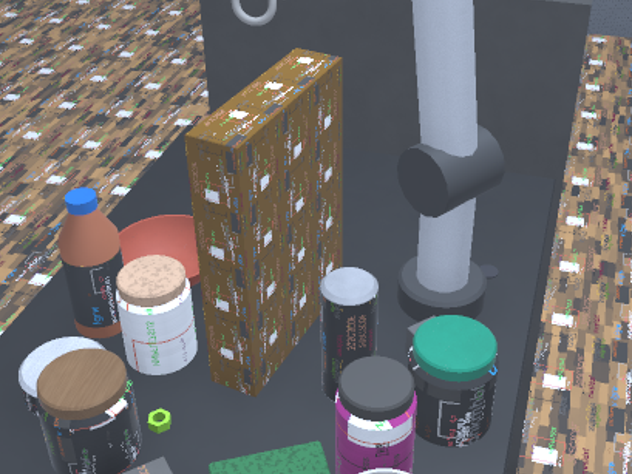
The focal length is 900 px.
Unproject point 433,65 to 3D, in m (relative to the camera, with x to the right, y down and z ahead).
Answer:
(0.109, -0.159, 0.825)

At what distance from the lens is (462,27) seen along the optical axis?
808 mm

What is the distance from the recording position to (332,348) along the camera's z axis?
84.0cm

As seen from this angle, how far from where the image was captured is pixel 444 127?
853 millimetres

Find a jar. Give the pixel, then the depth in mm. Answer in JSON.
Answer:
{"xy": [88, 416], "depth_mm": 765}

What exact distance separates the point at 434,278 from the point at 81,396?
382 mm

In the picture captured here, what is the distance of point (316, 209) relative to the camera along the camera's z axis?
90.3 centimetres

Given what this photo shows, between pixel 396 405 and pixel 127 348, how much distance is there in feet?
1.08

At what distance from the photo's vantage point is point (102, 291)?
0.93 m

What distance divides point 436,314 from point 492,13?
47.0 centimetres

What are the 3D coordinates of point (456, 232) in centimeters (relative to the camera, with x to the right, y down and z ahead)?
(14.3, -0.5, 91.6)

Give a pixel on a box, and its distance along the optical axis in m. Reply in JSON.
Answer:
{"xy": [268, 213], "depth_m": 0.808}

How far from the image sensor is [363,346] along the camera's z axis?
0.84 m

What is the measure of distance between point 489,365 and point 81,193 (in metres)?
0.43

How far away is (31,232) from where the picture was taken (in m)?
2.38

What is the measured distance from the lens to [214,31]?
1351mm
